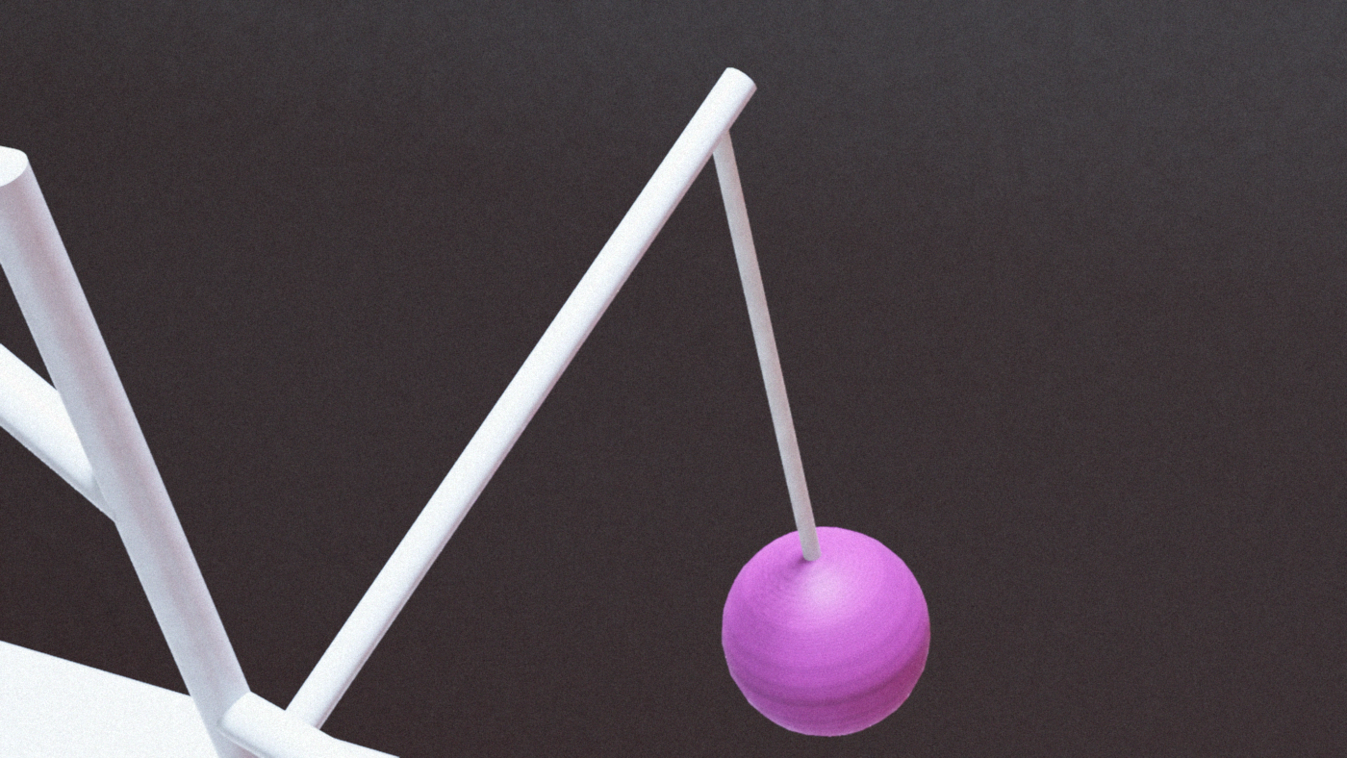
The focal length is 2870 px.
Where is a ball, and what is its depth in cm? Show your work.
Pixel: (825, 633)
Edges: (825, 527), (825, 735)
Size in pixels = 735 - 527 = 208 px
True size ≈ 4.2 cm
Depth = focal length × true size / size in pixels = 2870 × 4.2 / 208 = 58.0 cm
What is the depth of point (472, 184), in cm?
109.9
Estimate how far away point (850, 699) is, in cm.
57.4
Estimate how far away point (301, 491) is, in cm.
130.0
